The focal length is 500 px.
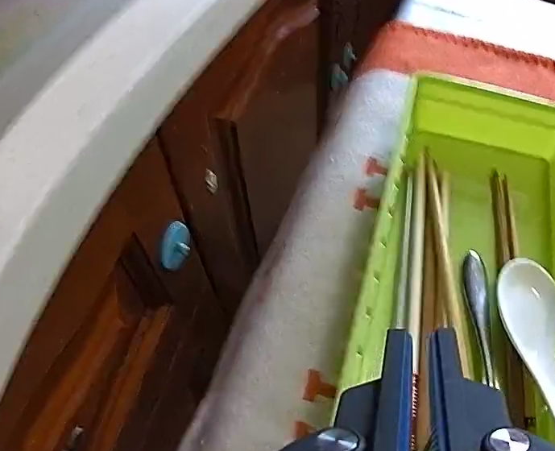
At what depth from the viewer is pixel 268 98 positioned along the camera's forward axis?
1.602 ft

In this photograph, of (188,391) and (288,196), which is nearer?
(188,391)

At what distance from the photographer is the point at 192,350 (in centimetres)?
46.5

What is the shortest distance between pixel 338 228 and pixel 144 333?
0.188 m

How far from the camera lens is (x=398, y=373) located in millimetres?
91

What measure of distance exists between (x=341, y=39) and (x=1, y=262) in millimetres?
583

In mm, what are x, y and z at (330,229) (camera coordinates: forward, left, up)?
(294, -32, -2)

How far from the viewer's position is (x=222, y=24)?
0.299m

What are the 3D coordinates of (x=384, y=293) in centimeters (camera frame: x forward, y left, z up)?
(26.5, -5.8, -3.7)

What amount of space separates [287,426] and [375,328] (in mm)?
70

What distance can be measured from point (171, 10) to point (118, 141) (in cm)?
9.3

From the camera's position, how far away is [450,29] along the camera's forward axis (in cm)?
41.8

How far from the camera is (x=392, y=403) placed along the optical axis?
8.4 cm

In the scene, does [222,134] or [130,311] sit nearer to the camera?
[130,311]

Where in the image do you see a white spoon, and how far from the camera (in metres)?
[534,320], 0.230 metres

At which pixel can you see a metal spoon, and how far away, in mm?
[478,295], 251 mm

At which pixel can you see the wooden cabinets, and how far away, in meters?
[107,336], 0.323 meters

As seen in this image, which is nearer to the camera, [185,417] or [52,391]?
[52,391]

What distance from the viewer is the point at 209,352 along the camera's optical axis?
509 millimetres

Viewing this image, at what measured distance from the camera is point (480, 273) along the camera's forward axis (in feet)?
0.849
